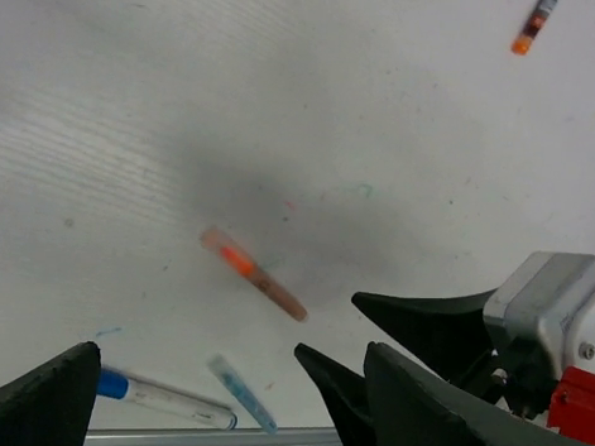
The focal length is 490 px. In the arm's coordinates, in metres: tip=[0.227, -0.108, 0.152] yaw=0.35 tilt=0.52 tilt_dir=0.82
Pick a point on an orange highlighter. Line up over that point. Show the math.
Orange highlighter: at (214, 238)
Going straight down, the gripper lands at: (119, 168)
Gap right in the picture ≈ 0.050 m
Gap up in the picture ≈ -0.056 m
Picture right, in the arm's axes = (cos(yaw), sin(yaw)) = (cos(0.35), sin(0.35)) = (0.939, 0.343)
Picture up, in the arm's axes = (-sin(yaw), cos(yaw)) = (-0.343, 0.939)
Move = gap right · picture right + gap up · picture up = 0.050 · (0.939, 0.343) + (-0.056) · (-0.343, 0.939) = (0.066, -0.035) m
New position = tip + move = (0.227, -0.108) + (0.066, -0.035) = (0.293, -0.143) m
Length of the move = √(0.066² + (-0.035)²) = 0.075 m
Lined up before the move (within 0.02 m)? 0.075 ≥ 0.02, so no
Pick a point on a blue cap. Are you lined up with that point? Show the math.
Blue cap: at (113, 385)
Going straight down, the gripper lands at: (119, 168)
Gap right in the picture ≈ -0.029 m
Gap up in the picture ≈ -0.137 m
Picture right, in the arm's axes = (cos(yaw), sin(yaw)) = (cos(0.35), sin(0.35)) = (0.939, 0.343)
Picture up, in the arm's axes = (-sin(yaw), cos(yaw)) = (-0.343, 0.939)
Move = gap right · picture right + gap up · picture up = -0.029 · (0.939, 0.343) + (-0.137) · (-0.343, 0.939) = (0.020, -0.139) m
New position = tip + move = (0.227, -0.108) + (0.020, -0.139) = (0.247, -0.247) m
Length of the move = √(0.020² + (-0.139)²) = 0.140 m
Lined up (within 0.02 m)? 0.140 ≥ 0.02, so no
